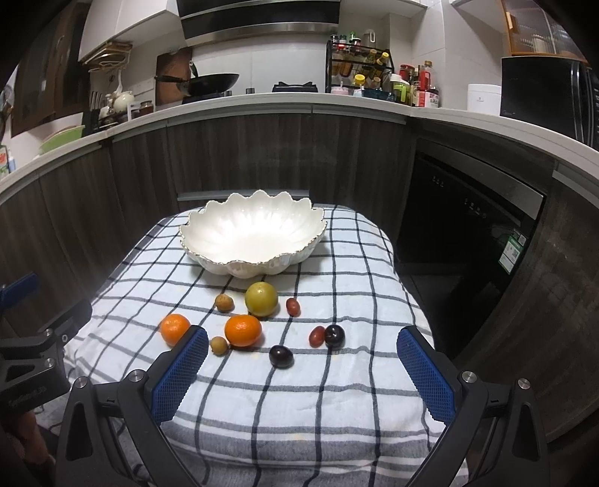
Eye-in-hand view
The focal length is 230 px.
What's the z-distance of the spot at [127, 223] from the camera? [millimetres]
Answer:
967 millimetres
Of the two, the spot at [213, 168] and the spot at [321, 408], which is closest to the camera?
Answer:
the spot at [321, 408]
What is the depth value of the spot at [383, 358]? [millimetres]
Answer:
254 millimetres
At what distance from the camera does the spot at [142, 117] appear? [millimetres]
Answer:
649 millimetres
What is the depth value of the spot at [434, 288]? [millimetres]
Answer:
658 millimetres
